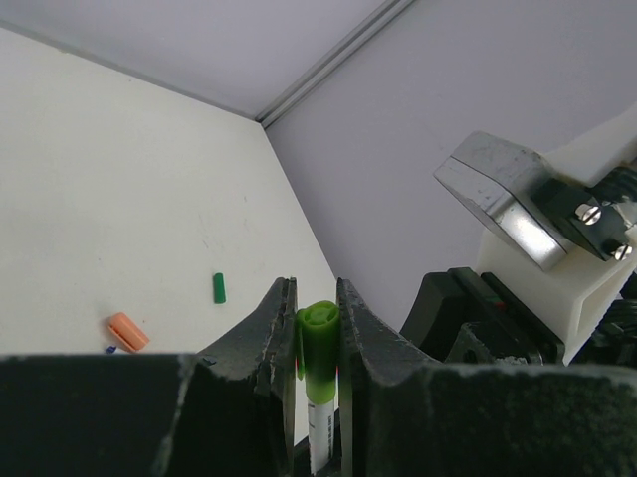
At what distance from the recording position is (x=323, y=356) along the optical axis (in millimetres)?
124

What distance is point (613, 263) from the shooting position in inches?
4.46

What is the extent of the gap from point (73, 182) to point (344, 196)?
0.501 meters

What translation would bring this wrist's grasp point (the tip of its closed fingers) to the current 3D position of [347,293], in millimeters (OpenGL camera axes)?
(9, 1, 23)

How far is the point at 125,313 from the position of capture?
386mm

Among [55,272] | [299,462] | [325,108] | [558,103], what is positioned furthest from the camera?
[325,108]

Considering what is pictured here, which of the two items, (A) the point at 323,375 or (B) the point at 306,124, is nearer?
(A) the point at 323,375

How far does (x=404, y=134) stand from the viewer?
73.9cm

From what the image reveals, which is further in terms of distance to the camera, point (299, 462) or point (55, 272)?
point (55, 272)

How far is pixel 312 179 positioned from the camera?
0.838 m

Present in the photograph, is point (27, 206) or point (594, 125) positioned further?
point (594, 125)

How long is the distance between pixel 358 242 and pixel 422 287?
2.020 ft

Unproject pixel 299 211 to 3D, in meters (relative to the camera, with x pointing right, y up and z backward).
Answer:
(-0.039, 0.062, -0.779)

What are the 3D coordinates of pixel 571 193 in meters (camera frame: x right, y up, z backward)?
(0.070, 0.014, -0.107)

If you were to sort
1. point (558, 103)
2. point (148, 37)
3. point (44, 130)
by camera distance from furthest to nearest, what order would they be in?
point (558, 103) → point (148, 37) → point (44, 130)

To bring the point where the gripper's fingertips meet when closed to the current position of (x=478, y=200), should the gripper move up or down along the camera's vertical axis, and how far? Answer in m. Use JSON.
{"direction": "up", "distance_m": 0.031}

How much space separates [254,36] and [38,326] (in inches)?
21.80

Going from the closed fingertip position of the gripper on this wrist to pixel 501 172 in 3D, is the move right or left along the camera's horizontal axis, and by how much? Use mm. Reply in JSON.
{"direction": "right", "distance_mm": 57}

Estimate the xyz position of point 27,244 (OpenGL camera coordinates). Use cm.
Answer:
(-26.0, -0.2, -34.4)

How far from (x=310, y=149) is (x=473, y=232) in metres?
0.378

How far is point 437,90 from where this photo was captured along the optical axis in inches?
27.87

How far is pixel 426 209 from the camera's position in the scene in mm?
718

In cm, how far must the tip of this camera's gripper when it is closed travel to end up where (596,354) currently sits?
11.9

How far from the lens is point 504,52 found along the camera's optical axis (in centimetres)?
65.2

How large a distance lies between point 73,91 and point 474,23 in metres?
0.639

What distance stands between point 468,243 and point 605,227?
23.66 inches

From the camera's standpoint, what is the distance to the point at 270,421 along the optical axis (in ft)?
0.241
